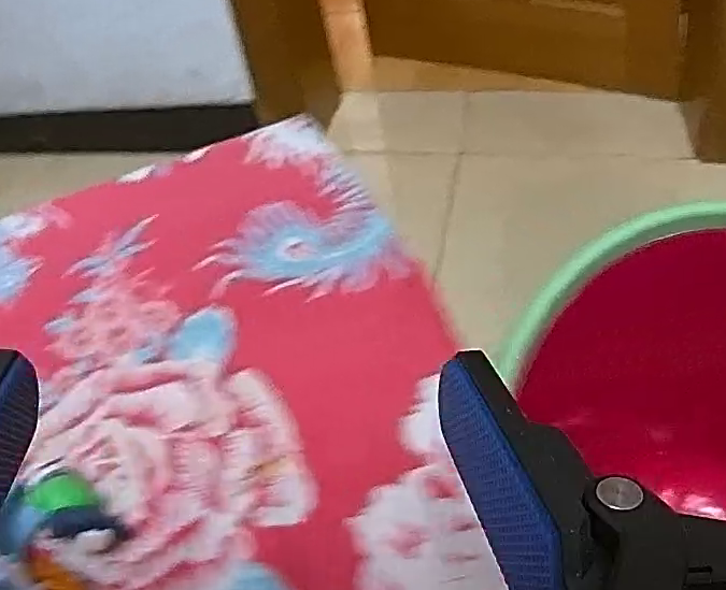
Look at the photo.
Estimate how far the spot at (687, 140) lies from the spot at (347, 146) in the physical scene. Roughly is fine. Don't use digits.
seventy-one centimetres
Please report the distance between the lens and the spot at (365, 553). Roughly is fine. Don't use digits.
twenty centimetres
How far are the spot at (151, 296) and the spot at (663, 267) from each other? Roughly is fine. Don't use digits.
twenty-five centimetres
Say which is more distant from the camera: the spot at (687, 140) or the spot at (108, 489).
the spot at (687, 140)
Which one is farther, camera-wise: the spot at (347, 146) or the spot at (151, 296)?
the spot at (347, 146)
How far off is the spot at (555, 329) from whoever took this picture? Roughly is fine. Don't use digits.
twenty-nine centimetres
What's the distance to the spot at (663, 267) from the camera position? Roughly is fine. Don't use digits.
thirty-one centimetres
